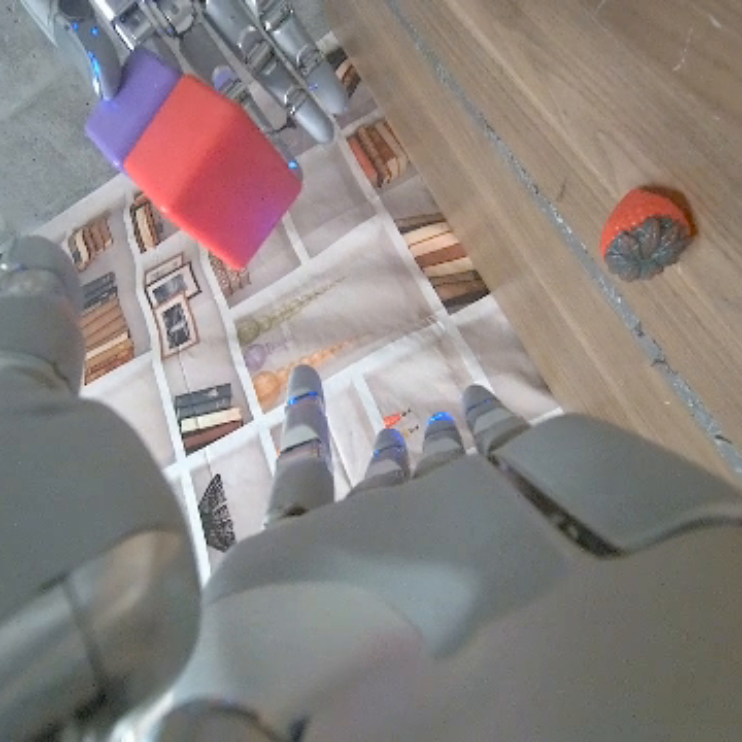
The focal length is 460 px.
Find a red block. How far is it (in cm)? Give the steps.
Pixel: (207, 165)
Endpoints: (152, 123), (277, 220)
Size in pixels = sqrt((277 - 152)**2 + (220 - 123)**2) = 158 px
Real size ~ 5.4 cm
Distance from the camera = focal length * real size / size in pixels = 460 * 5.4 / 158 = 15.7 cm
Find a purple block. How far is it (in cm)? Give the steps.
Pixel: (124, 114)
Endpoints: (100, 149), (160, 58)
Size in pixels = sqrt((160 - 100)**2 + (149 - 58)**2) = 109 px
Real size ~ 3.9 cm
Distance from the camera = focal length * real size / size in pixels = 460 * 3.9 / 109 = 16.5 cm
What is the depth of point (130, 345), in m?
0.822
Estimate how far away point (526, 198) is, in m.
0.418
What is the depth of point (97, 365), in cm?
82.8
